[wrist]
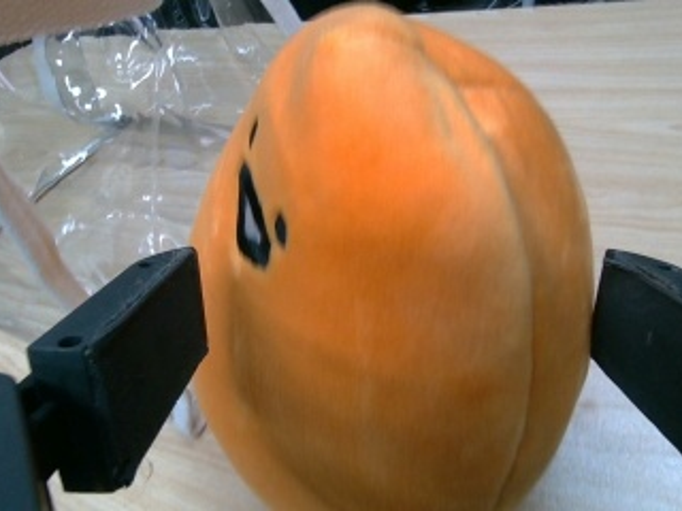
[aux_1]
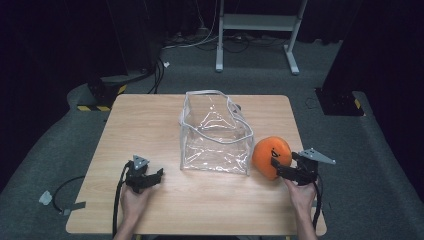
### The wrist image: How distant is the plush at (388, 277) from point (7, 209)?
10.9cm

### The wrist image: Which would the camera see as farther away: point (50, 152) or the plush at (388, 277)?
Point (50, 152)

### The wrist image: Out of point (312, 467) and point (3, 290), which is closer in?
Point (312, 467)

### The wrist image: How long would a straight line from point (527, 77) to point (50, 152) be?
38.5cm

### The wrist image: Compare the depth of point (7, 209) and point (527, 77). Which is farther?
Point (527, 77)

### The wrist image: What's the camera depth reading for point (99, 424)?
6.4cm

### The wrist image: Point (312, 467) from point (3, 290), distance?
28.8cm

